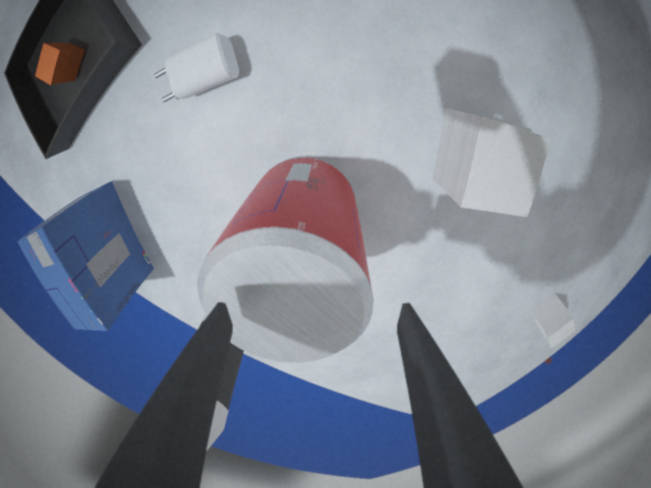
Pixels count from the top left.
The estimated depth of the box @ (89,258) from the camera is 0.156 m.
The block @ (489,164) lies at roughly 0.127 m from the camera.
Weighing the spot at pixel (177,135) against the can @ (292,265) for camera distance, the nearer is the can @ (292,265).
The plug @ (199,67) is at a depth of 0.127 m.
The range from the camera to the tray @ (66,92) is 0.139 m.
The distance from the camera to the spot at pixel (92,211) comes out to 0.163 m.
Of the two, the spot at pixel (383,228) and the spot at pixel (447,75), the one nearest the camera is the spot at pixel (447,75).
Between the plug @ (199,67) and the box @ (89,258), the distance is 0.159 m.
